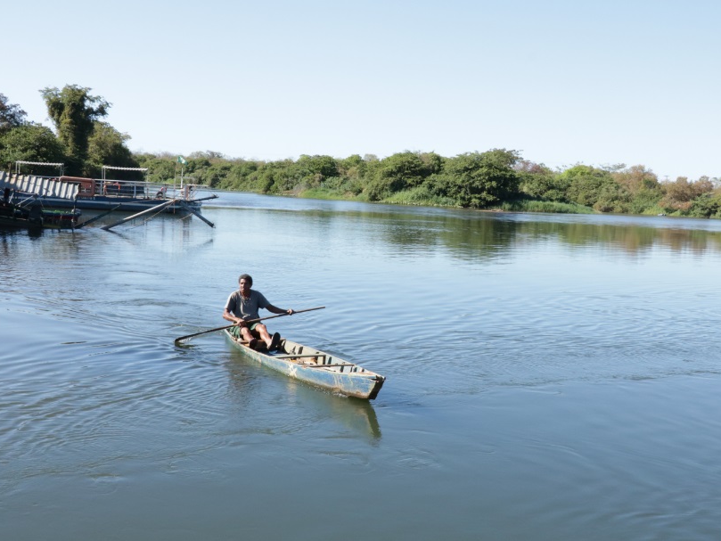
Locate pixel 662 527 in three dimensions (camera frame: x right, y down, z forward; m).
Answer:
(2.73, 2.32, 6.19)

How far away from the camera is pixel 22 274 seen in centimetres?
1839

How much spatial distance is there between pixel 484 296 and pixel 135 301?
8528 millimetres

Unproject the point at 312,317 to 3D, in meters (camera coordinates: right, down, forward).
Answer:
(-1.01, 1.00, 14.66)

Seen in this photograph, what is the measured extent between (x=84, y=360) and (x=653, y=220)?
239 feet

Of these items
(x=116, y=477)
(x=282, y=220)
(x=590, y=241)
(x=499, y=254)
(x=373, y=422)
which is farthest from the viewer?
(x=282, y=220)

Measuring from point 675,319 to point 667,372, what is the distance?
513 cm

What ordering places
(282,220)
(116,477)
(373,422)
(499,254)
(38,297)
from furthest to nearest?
(282,220) > (499,254) > (38,297) > (373,422) > (116,477)

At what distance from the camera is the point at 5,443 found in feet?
24.3

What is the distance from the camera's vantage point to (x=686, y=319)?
52.7 feet

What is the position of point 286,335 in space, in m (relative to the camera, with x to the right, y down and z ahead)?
(-1.39, 1.23, 13.11)

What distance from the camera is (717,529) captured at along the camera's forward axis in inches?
244

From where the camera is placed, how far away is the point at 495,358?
38.6 feet

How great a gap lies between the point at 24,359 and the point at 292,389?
13.8 feet

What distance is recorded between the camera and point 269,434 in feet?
26.4

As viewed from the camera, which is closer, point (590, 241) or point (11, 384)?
point (11, 384)

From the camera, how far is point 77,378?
973cm

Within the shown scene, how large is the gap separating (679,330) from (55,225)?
88.2 feet

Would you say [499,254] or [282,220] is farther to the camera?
[282,220]

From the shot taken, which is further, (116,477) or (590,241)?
(590,241)

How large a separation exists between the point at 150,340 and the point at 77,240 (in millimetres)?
18029

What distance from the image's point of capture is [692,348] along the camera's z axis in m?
13.1

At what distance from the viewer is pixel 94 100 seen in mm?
62477
